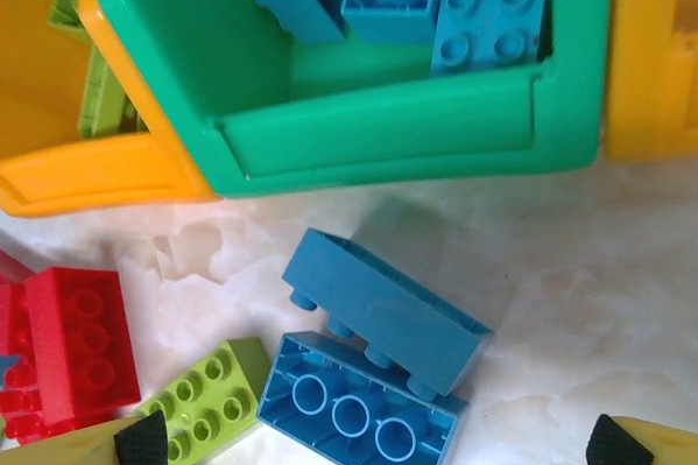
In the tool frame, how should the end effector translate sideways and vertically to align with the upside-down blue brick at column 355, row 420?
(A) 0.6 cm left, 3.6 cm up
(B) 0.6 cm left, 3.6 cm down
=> B
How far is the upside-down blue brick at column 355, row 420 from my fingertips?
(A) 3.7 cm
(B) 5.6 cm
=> B
